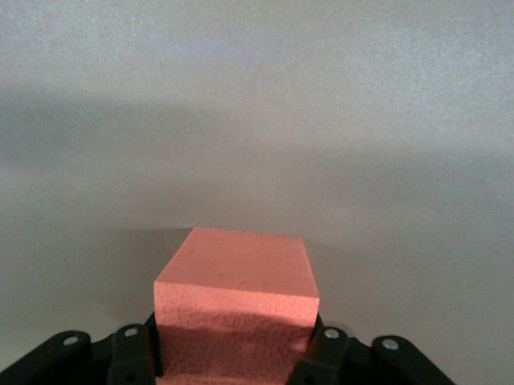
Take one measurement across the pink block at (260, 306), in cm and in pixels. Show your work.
Actual span ≈ 6.0 cm
Edges: (155, 306), (318, 306)
Span in the image = 318 - 155 = 163 px
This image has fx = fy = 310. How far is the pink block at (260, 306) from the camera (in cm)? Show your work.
Distance from the camera = focal length * actual span / span in the image = 310 * 6.0 / 163 = 11.4 cm
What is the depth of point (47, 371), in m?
0.091
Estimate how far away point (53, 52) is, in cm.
14.2
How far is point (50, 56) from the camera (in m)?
0.142
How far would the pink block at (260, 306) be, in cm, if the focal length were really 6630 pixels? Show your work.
Distance from the camera = focal length * actual span / span in the image = 6630 * 6.0 / 163 = 244.0 cm
